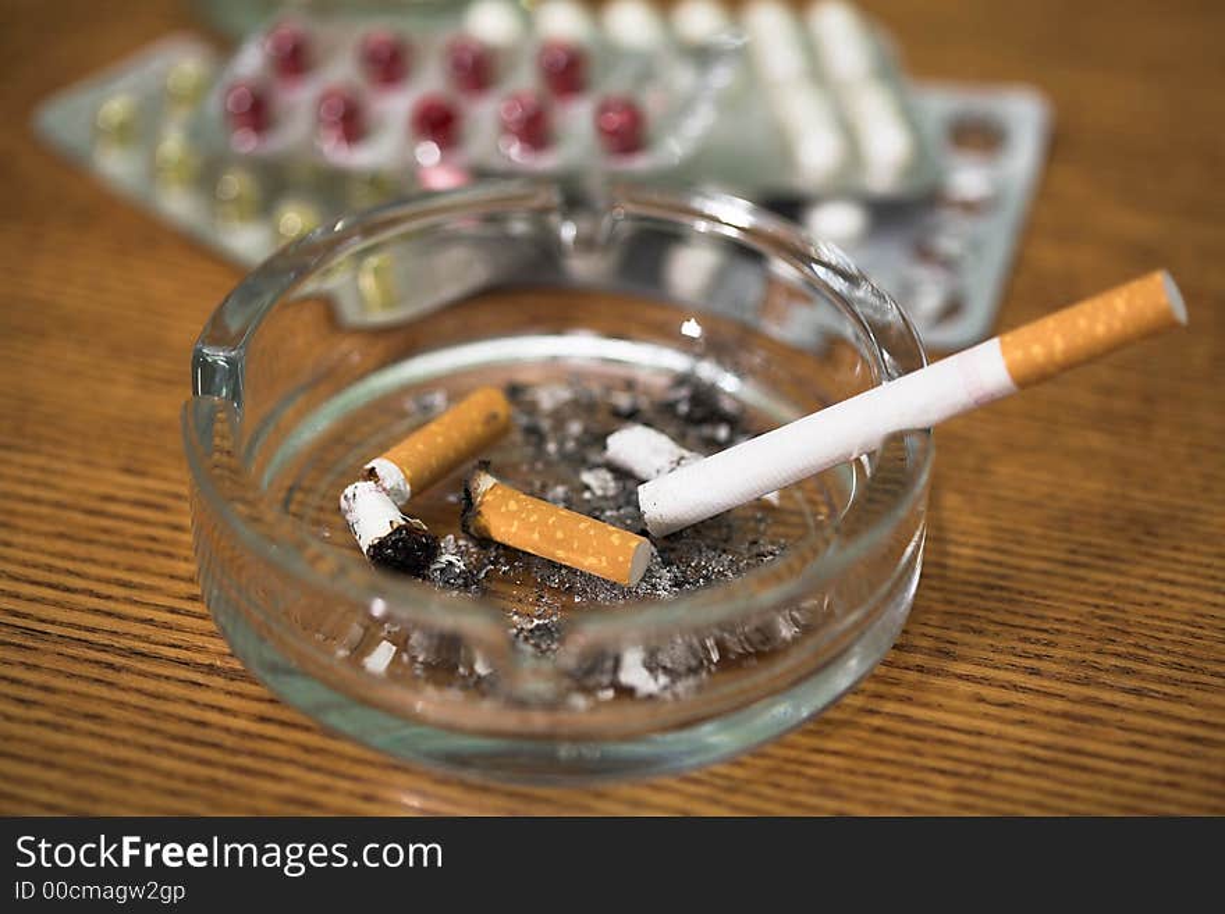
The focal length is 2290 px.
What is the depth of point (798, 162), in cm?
38.2
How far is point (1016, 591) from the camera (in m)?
0.308
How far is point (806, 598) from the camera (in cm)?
27.3
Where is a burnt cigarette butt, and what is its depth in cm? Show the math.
Location: (551, 530)
Edge pixels: (464, 497), (645, 568)
Size in pixels = sqrt((645 - 464)^2 + (568 - 497)^2) = 194 px
Real size ≈ 2.5 cm
Depth = focal length * real size / size in pixels = 2290 * 2.5 / 194 = 29.5 cm
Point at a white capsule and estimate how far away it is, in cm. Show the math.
Location: (880, 132)
Edge pixels: (865, 82), (892, 182)
Size in pixels = sqrt((892 - 865)^2 + (182 - 82)^2) = 104 px
Real size ≈ 1.8 cm
Depth = focal length * real size / size in pixels = 2290 * 1.8 / 104 = 39.6 cm
